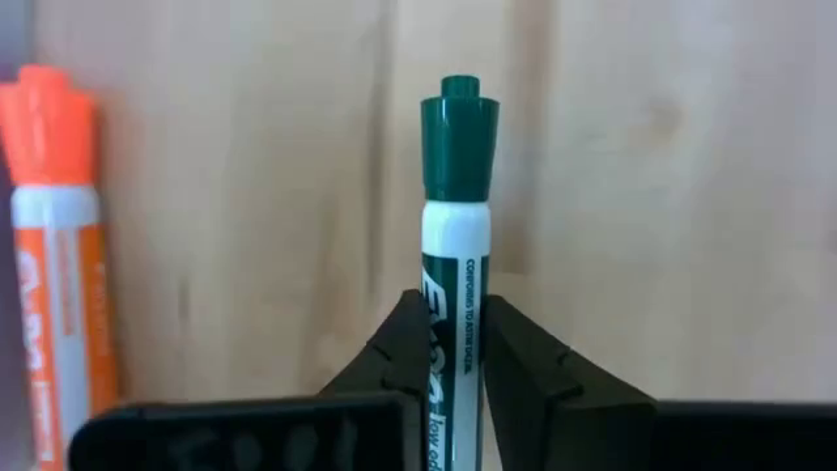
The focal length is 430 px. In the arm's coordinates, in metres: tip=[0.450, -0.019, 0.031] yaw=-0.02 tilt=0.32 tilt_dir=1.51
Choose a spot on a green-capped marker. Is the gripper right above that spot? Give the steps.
Green-capped marker: pixel (455, 236)
Going straight down, the gripper lands at: (461, 313)
Offset right in the picture ≈ -0.003 m
Offset up in the picture ≈ 0.021 m
Picture right, in the arm's axes = (cos(yaw), sin(yaw)) = (cos(-0.02), sin(-0.02)) = (1.000, -0.020)
Picture up, in the arm's axes = (-sin(yaw), cos(yaw)) = (0.020, 1.000)
Move = offset right × picture right + offset up × picture up = -0.003 × (1.000, -0.020) + 0.021 × (0.020, 1.000) = (-0.003, 0.021) m
Target = tip + move = (0.450, -0.019) + (-0.003, 0.021) = (0.447, 0.002) m
Distance to move = √((-0.003)² + 0.021²) = 0.021 m
Lined up (within 0.02 m)? 0.021 ≥ 0.02, so no
